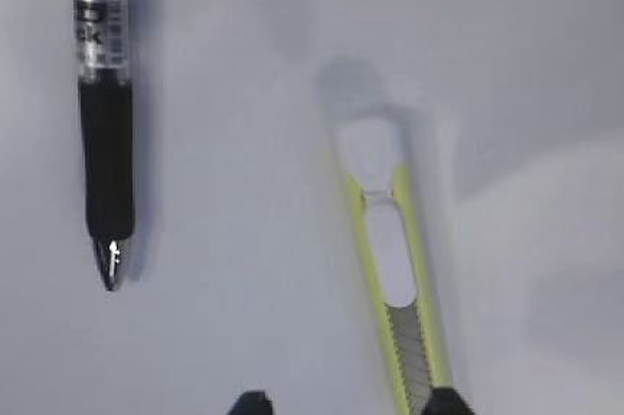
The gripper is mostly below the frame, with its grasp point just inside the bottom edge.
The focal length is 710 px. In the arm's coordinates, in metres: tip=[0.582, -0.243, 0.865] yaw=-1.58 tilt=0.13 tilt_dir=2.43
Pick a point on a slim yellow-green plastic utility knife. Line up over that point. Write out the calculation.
Slim yellow-green plastic utility knife: pixel (394, 290)
Going straight down, the gripper lands at: (359, 252)
Offset right in the picture ≈ 0.009 m
Offset up in the picture ≈ -0.010 m
Picture right, in the arm's axes = (cos(yaw), sin(yaw)) = (cos(-1.58), sin(-1.58)) = (-0.009, -1.000)
Picture up, in the arm's axes = (-sin(yaw), cos(yaw)) = (1.000, -0.009)
Move = offset right × picture right + offset up × picture up = 0.009 × (-0.009, -1.000) + (-0.010) × (1.000, -0.009) = (-0.010, -0.009) m
Target = tip + move = (0.582, -0.243) + (-0.010, -0.009) = (0.572, -0.252) m
Length of the move = √((-0.010)² + (-0.009)²) = 0.013 m
Lined up before the move (within 0.02 m)? 0.013 < 0.02, so yes
